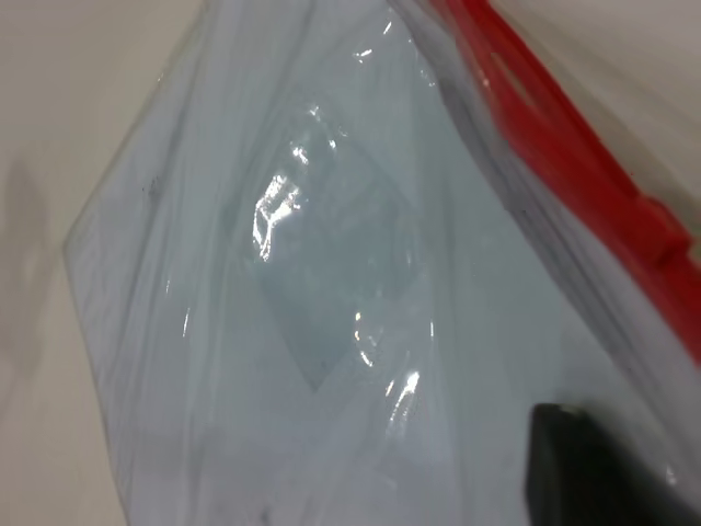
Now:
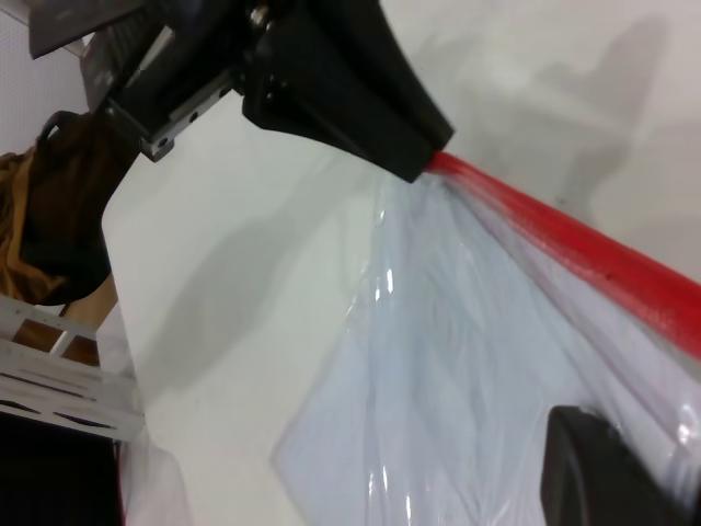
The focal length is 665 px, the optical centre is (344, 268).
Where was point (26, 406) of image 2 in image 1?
out of view
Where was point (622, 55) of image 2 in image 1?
out of view
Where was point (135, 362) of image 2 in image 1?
out of view
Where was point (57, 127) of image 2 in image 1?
out of view
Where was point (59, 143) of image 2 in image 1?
out of view
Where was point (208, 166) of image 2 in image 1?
out of view
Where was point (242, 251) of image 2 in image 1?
out of view
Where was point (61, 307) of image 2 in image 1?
out of view
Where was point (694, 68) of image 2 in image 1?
out of view
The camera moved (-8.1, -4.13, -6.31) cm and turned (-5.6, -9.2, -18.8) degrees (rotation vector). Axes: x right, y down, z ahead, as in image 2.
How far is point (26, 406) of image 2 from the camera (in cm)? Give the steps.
Same point in image 1: out of view, so can't triangulate
Depth by eye ≈ 91.9 cm
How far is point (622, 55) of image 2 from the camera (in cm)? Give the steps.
Same point in image 1: out of view, so can't triangulate
Depth by eye ≈ 32.9 cm
